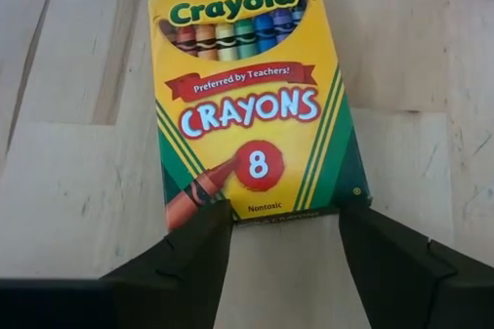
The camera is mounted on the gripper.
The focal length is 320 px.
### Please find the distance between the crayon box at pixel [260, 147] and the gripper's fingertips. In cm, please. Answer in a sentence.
Right now, the crayon box at pixel [260, 147] is 2.4 centimeters from the gripper tips.

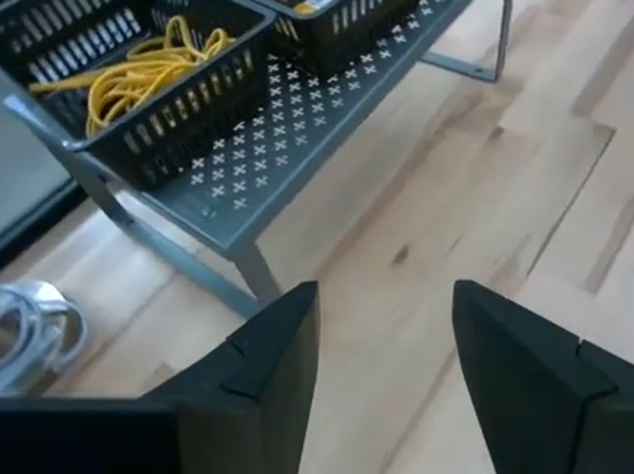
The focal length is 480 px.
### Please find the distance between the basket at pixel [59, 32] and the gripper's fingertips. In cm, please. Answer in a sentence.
Right now, the basket at pixel [59, 32] is 28.9 centimeters from the gripper tips.

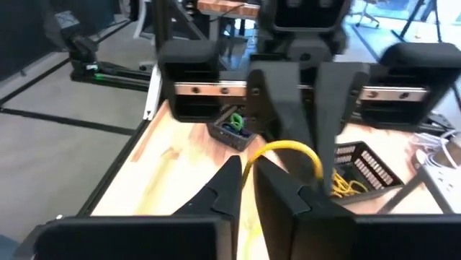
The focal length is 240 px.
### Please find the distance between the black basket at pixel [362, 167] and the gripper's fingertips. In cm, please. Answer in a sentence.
Right now, the black basket at pixel [362, 167] is 44.0 centimeters from the gripper tips.

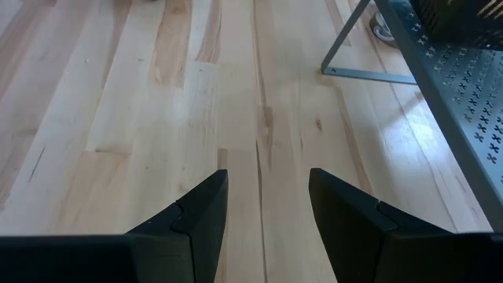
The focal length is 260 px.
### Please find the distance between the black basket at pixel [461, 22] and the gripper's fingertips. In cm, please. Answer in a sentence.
Right now, the black basket at pixel [461, 22] is 22.5 centimeters from the gripper tips.

